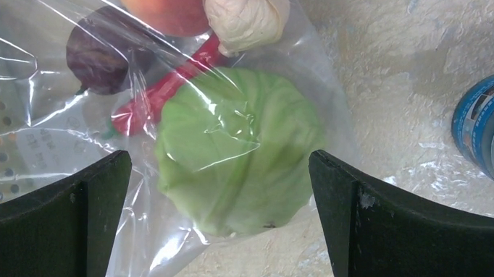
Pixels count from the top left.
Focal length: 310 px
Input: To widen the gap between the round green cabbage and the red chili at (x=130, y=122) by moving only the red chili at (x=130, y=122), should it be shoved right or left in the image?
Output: left
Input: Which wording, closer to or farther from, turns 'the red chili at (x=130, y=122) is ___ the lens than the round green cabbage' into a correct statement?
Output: farther from
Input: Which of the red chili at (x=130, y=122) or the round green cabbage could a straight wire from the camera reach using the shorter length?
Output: the round green cabbage
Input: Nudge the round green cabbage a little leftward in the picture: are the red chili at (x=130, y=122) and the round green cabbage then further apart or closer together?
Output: closer together
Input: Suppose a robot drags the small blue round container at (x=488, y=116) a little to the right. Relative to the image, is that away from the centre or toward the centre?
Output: away from the centre
